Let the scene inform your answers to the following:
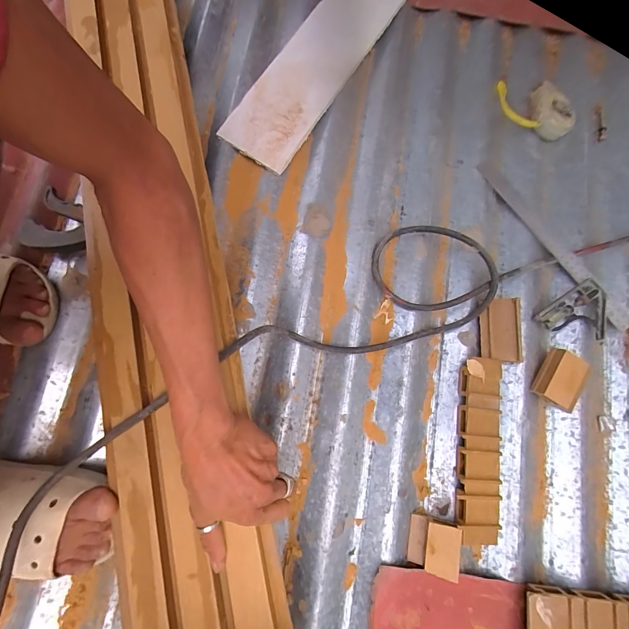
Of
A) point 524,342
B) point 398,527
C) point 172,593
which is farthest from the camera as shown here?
point 524,342

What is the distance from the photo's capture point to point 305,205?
47.6cm

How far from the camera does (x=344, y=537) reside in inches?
15.80

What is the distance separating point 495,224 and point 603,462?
1.135ft

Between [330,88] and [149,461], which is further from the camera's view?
[330,88]

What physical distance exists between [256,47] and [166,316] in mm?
502

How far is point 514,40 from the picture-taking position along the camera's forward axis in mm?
526

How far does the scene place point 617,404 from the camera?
1.451 feet

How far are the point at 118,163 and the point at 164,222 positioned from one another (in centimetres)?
4.4

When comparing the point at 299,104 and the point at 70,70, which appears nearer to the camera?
the point at 70,70

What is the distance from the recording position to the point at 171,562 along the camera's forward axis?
32.4 cm

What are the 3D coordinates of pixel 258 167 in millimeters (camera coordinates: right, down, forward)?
(-83, -218, 488)

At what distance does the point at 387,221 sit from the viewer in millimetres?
474

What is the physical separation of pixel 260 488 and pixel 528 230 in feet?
1.607

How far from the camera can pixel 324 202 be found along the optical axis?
47.5cm

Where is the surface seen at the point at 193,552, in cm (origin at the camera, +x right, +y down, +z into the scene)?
(-12.0, 23.5, 32.8)

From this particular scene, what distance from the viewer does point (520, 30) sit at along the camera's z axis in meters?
0.522

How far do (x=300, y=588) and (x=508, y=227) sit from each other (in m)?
0.550

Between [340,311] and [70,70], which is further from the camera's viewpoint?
[340,311]

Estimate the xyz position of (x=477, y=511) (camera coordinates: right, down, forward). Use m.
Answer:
(0.190, 0.230, 0.389)

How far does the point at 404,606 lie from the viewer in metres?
0.378

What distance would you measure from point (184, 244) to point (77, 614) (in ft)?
1.454

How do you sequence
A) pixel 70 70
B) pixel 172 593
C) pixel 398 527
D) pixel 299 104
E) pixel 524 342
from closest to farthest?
pixel 70 70, pixel 172 593, pixel 398 527, pixel 524 342, pixel 299 104
